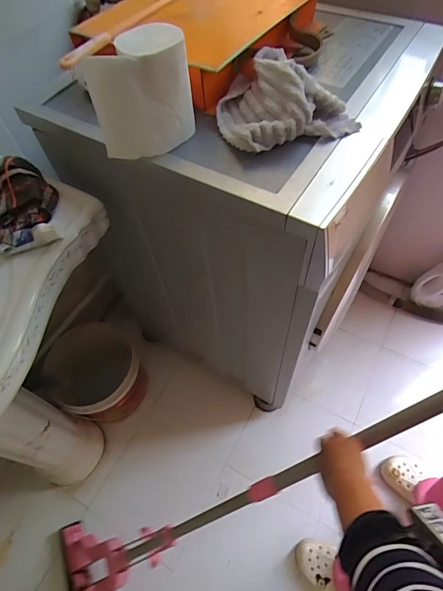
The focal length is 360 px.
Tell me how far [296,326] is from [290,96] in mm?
392

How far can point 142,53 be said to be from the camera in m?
0.452

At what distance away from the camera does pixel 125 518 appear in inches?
40.53

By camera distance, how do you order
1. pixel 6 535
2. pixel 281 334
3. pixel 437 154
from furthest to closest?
pixel 6 535 > pixel 437 154 > pixel 281 334

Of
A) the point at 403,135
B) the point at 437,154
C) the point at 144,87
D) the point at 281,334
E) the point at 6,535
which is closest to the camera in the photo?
the point at 144,87

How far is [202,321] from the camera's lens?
93.0 cm

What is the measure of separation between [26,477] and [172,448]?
0.455 m

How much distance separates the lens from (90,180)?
676 mm

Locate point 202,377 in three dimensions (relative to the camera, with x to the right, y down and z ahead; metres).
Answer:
(-0.064, 0.280, 1.232)

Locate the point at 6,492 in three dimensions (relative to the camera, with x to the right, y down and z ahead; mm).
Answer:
(-660, 604, 1112)

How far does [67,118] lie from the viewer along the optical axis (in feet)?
2.036

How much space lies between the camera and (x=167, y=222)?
66.2 cm

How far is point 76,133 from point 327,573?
3.791ft

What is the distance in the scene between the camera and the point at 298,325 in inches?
27.18

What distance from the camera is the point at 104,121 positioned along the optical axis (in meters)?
0.513

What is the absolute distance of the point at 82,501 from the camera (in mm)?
1117

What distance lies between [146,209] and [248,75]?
0.930ft

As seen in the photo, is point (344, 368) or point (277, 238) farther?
point (344, 368)

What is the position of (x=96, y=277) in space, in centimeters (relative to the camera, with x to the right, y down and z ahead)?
(-41.7, -5.9, 121.5)

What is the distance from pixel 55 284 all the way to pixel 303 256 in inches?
15.08

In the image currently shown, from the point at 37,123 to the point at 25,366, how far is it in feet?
1.418

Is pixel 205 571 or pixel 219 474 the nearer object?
pixel 205 571
